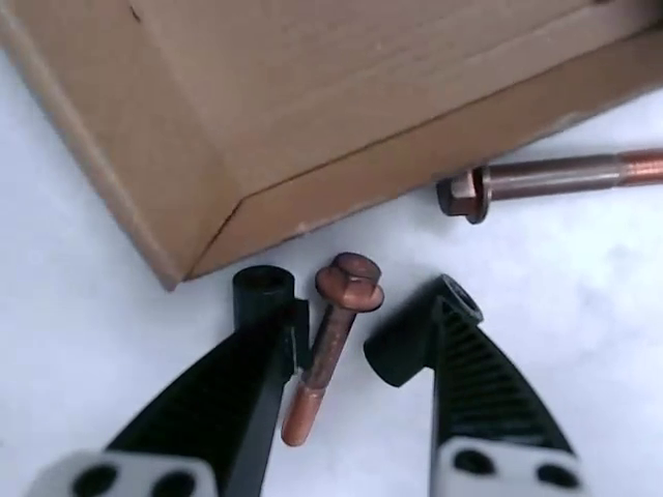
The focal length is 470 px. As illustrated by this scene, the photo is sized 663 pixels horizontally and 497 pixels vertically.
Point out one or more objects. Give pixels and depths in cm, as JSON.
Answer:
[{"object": "cardboard box", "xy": [311, 103], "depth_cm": 13.8}, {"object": "black sleeve", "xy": [262, 288], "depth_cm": 14.1}, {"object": "copper bolt", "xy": [329, 332], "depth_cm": 15.5}]

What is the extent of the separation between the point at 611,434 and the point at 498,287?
2.95 inches

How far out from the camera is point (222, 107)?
0.139m

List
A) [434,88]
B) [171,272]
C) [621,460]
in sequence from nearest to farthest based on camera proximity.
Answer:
[171,272]
[434,88]
[621,460]

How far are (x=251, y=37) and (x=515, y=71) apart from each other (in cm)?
7.5

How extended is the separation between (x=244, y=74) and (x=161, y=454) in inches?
4.03

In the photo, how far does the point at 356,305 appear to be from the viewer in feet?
0.479

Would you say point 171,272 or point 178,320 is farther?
point 178,320

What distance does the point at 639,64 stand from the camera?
0.113 meters

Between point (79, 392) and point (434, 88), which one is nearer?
point (434, 88)

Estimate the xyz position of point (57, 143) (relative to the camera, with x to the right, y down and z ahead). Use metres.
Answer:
(-0.086, -0.034, 0.147)

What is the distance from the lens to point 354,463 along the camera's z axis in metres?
0.182

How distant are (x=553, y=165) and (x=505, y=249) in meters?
0.030

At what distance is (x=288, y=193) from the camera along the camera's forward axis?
5.32 inches

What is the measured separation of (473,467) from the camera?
0.078m

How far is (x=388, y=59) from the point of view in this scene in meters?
0.133

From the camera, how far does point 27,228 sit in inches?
6.24

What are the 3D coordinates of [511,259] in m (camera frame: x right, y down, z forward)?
(0.057, 0.003, 0.150)
